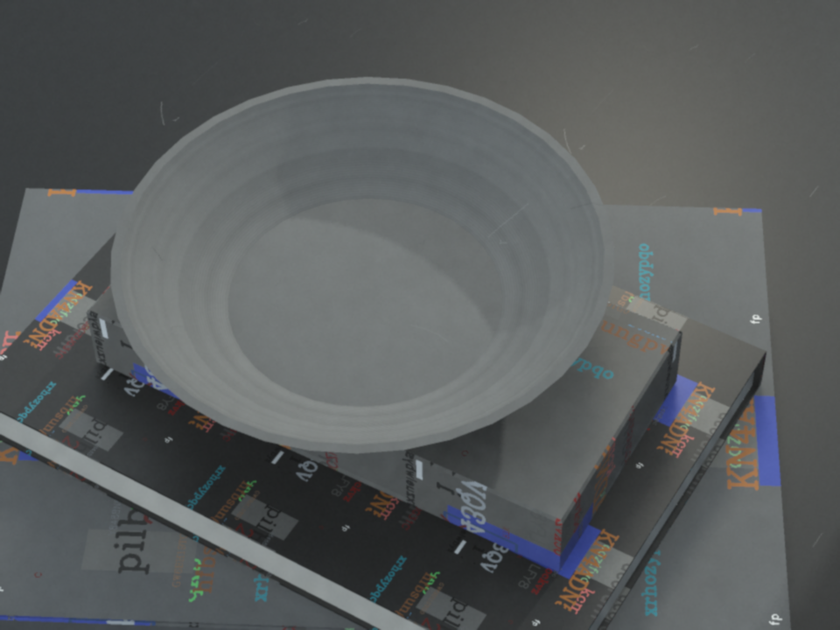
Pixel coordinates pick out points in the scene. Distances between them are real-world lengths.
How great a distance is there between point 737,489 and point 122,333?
0.19 m

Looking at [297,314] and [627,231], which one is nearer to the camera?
[297,314]

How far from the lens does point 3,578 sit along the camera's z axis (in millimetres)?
618

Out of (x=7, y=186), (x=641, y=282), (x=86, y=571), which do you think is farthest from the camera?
(x=7, y=186)

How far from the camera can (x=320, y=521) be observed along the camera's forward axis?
1.995ft

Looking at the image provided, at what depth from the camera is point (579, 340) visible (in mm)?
585

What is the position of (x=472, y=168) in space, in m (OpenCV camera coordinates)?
(0.016, -0.045, 0.646)

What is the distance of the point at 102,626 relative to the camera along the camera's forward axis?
23.99 inches

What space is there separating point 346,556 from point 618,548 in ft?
0.25

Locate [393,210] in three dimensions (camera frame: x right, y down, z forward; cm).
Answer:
(-0.8, -3.2, 64.7)

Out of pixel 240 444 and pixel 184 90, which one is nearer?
pixel 240 444

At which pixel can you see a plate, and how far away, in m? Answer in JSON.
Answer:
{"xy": [362, 265], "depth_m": 0.633}

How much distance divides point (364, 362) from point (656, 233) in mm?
140

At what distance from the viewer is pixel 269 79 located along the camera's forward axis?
793 millimetres

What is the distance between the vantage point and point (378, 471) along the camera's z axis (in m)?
0.61

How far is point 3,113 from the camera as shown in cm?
78.4

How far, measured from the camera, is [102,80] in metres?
0.79

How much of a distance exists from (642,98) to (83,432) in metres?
0.27
